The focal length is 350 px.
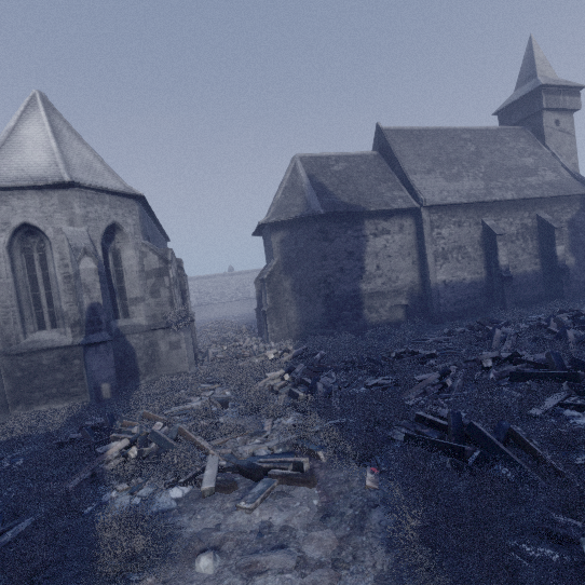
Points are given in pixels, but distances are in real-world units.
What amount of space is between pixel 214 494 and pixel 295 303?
15114mm

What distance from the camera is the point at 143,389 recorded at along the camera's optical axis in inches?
467

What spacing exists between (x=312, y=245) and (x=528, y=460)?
622 inches

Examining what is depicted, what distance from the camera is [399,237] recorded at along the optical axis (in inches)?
802

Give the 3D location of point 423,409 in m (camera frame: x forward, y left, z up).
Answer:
(6.77, -2.62, -2.33)

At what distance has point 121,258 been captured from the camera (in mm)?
13631

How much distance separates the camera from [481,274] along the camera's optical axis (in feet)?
68.5

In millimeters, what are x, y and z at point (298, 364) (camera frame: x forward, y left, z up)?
(12295, -231, -2569)

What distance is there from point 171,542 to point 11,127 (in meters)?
15.1

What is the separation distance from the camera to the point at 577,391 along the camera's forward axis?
6842 mm

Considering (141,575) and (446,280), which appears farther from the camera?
(446,280)

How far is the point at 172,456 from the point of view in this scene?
6211 millimetres

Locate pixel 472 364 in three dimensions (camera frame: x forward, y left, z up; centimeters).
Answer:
(897, -476, -190)

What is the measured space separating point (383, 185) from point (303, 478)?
63.5 feet

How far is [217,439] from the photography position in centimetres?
709

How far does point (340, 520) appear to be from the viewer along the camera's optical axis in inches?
172

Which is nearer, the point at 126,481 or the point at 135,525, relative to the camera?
the point at 135,525

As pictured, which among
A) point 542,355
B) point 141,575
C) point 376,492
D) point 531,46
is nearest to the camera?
point 141,575

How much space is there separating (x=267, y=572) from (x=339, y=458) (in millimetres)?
2433

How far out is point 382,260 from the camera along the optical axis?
20.0 m

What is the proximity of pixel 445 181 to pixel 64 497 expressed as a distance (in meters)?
23.1

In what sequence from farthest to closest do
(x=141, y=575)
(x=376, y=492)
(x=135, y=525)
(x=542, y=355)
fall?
1. (x=542, y=355)
2. (x=376, y=492)
3. (x=135, y=525)
4. (x=141, y=575)

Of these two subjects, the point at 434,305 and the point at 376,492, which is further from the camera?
the point at 434,305
